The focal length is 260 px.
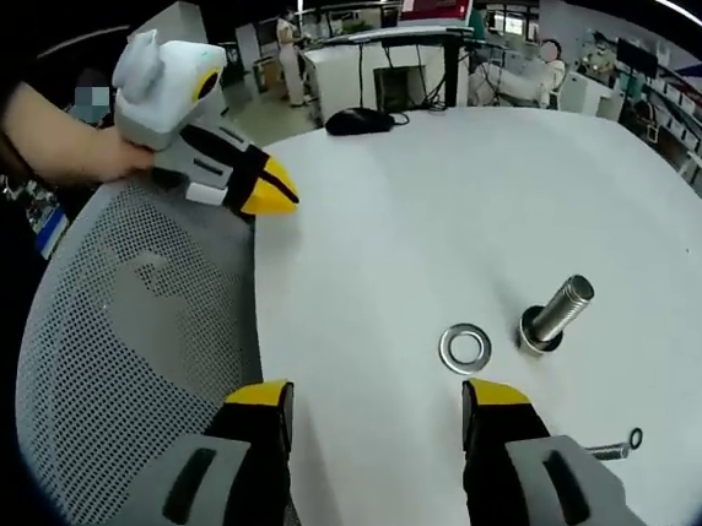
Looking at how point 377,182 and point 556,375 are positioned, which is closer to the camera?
point 556,375

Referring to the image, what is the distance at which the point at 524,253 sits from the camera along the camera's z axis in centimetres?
19.3

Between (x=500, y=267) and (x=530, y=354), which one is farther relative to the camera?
(x=500, y=267)

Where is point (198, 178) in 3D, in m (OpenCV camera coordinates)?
(-0.112, -0.062, 0.158)

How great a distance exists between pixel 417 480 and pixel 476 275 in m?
0.156

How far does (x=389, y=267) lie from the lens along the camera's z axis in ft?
0.678

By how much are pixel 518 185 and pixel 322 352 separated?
279 mm

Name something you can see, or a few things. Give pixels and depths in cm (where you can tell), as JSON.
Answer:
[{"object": "flat silver metal ring washer", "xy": [465, 348]}, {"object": "thick grey threaded steel stud", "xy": [557, 313], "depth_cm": 11.0}]

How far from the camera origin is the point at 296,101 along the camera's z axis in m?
3.320

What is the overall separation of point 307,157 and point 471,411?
0.365m

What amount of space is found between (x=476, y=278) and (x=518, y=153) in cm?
25.3

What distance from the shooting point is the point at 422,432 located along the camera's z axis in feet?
0.416

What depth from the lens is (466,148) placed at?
31.5 centimetres

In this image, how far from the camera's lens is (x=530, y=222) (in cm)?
21.4

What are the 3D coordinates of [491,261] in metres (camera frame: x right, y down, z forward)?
(0.117, -0.002, 0.194)

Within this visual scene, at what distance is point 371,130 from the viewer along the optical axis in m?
0.373

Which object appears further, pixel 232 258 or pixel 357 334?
pixel 232 258

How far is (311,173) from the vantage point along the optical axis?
0.323 metres
